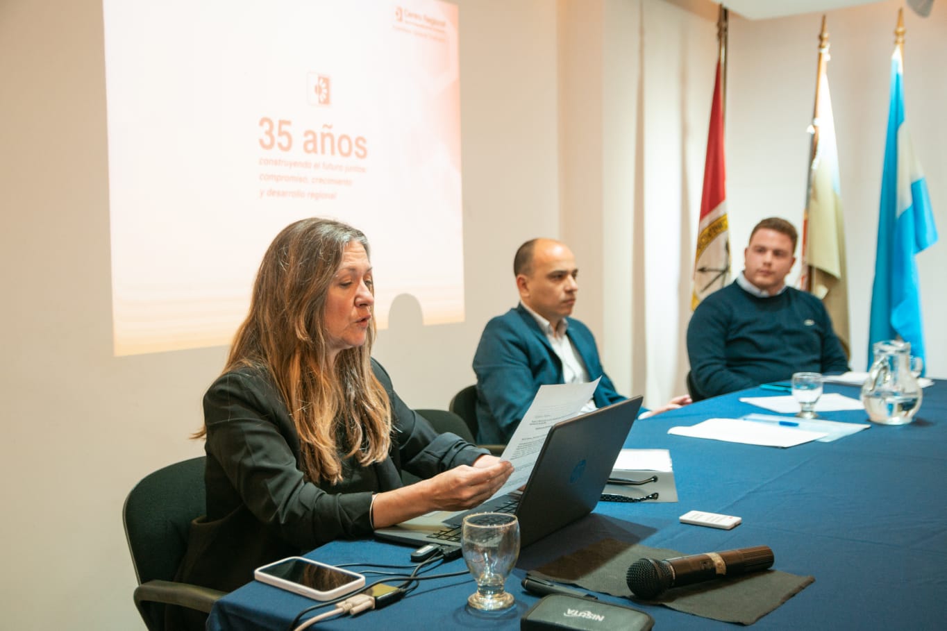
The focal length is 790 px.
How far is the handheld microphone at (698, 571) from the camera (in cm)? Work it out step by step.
Edges: (625, 580), (774, 563)
True size parallel to the image plane ≈ 22.1 cm
Size in pixels = √((774 − 625)² + (580 − 563)²) = 150 px
Depth = focal length × true size ÷ size in pixels = 790 × 22.1 ÷ 150 = 116.4 cm
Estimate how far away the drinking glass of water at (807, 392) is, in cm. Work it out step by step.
Edges: (807, 372), (807, 419)
True size parallel to the image plane ≈ 14.5 cm
Size in pixels = 419 − 372 = 47 px
Depth = focal length × true size ÷ size in pixels = 790 × 14.5 ÷ 47 = 243.7 cm
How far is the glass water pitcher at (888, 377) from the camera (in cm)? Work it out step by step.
Edges: (891, 340), (891, 425)
True size parallel to the image plane ≈ 25.6 cm
Size in pixels = 425 − 340 = 85 px
Depth = focal length × true size ÷ size in pixels = 790 × 25.6 ÷ 85 = 237.9 cm
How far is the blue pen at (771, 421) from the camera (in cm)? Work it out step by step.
Edges: (742, 417), (799, 423)
True size parallel to the image plane ≈ 18.2 cm
Size in pixels = √((799 − 742)² + (423 − 417)²) = 57 px
Depth = focal length × true size ÷ size in pixels = 790 × 18.2 ÷ 57 = 252.2 cm
